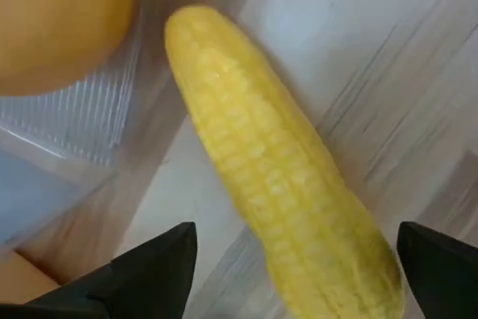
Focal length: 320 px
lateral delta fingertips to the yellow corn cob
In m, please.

left by 0.005m

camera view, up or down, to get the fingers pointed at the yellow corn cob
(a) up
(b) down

(a)

